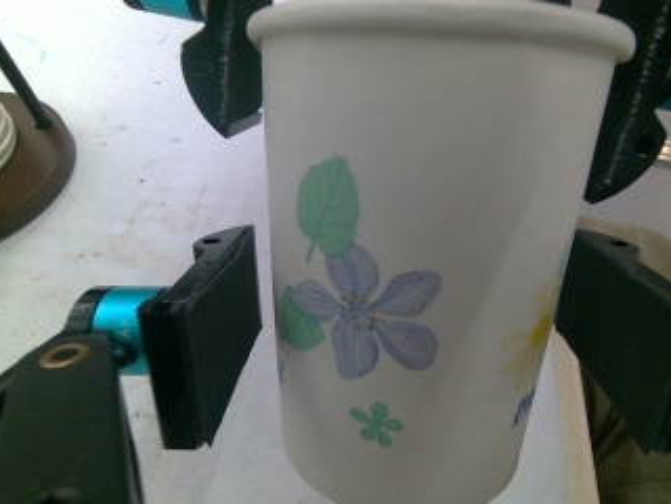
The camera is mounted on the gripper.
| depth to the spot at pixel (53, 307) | 196 mm |
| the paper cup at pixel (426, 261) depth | 58 mm |
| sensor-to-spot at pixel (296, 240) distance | 66 mm |
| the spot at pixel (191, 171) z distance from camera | 240 mm |
